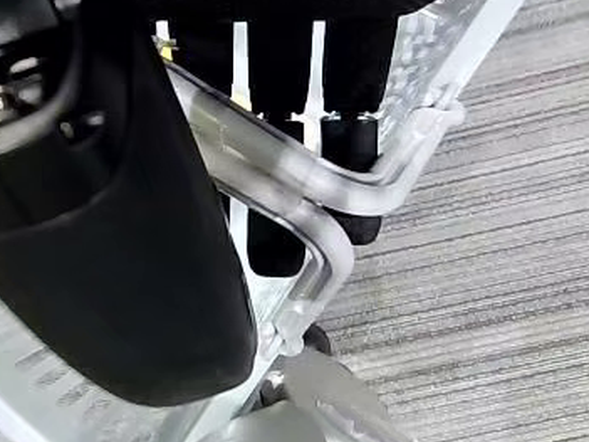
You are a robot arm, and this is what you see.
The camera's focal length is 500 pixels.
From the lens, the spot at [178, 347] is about 0.076 meters away.
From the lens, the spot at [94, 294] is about 0.063 meters away.
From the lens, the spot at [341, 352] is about 0.636 meters away.
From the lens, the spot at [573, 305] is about 0.646 meters away.
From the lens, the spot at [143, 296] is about 0.066 meters away.
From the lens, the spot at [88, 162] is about 0.051 meters away.
